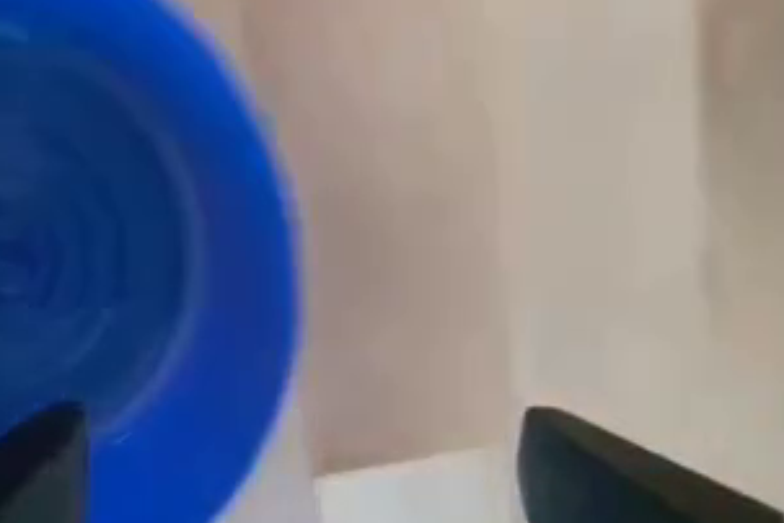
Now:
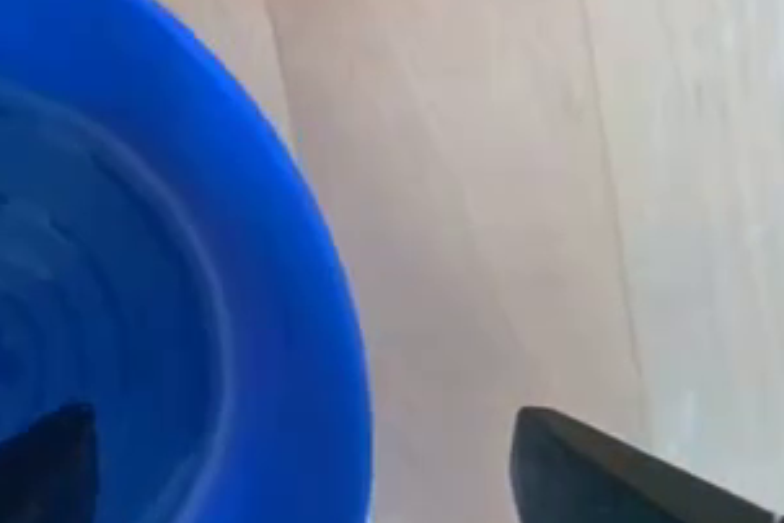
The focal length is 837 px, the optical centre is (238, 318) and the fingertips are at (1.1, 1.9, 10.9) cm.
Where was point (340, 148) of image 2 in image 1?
[288, 90]
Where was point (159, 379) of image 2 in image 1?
[142, 270]
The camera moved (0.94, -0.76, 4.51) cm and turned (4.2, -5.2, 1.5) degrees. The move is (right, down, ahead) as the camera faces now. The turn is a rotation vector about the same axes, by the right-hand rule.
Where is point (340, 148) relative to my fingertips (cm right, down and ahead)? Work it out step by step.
In image 1: (288, 90)
Lens distortion: small
With the camera's turn undone = (288, 90) rotated by (-4.2, 5.2, -1.5) degrees = (358, 151)
Shift in x = 358 - 340 = 18 px
Pixels from centre = 358 - 238 = 120 px
Depth = (focal length · move right - pixels from centre · move ahead) / shift = (837 · 0.94 - 120 · 4.51) / 18 = (786.78 - 541.2) / 18 = 245.58 / 18 = 13.6 cm
Right of the camera = (x - centre x) · depth / focal length = (340 - 238) · 13.6 / 837 = 1.7 cm
Down from the camera = (y - centre y) · depth / focal length = (148 - 318) · 13.6 / 837 = -2.8 cm
From the fingertips = (right, down, depth) - fingertips = (1.7, -2.8, 13.6) - (1.1, 1.9, 10.9) = (0.6, -4.7, 2.7) cm
Would the fingertips close on that exact spot? no
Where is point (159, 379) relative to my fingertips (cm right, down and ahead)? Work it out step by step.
In image 1: (142, 270)
Lens distortion: small
With the camera's turn undone = (142, 270) rotated by (-4.2, 5.2, -1.5) degrees = (218, 333)
Shift in x = 218 - 159 = 59 px
Pixels from centre = 218 - 238 = -20 px
Depth = (focal length · move right - pixels from centre · move ahead) / shift = (837 · 0.94 - (-20) · 4.51) / 59 = (786.78 - (-90.2)) / 59 = 876.98 / 59 = 14.9 cm
Right of the camera = (x - centre x) · depth / focal length = (159 - 238) · 14.9 / 837 = -1.4 cm
Down from the camera = (y - centre y) · depth / focal length = (379 - 318) · 14.9 / 837 = 1.1 cm
From the fingertips = (right, down, depth) - fingertips = (-1.4, 1.1, 14.9) - (1.1, 1.9, 10.9) = (-2.5, -0.8, 4.0) cm
Would the fingertips close on that exact spot? no
